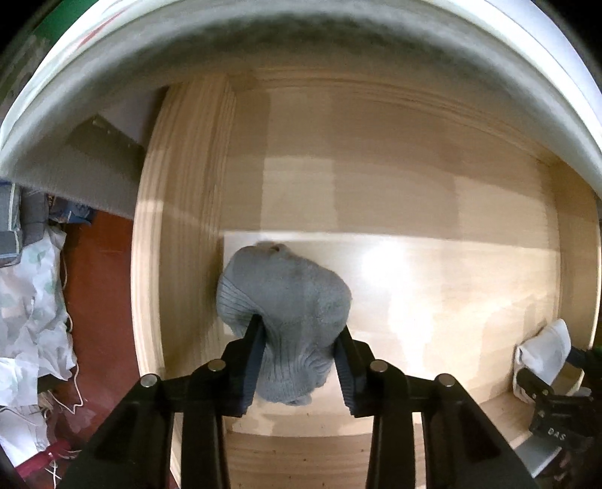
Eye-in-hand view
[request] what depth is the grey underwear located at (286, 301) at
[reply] Approx. 10.8cm.
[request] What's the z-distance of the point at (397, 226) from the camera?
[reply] Approx. 15.5cm.
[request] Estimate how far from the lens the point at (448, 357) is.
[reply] Approx. 14.9cm.
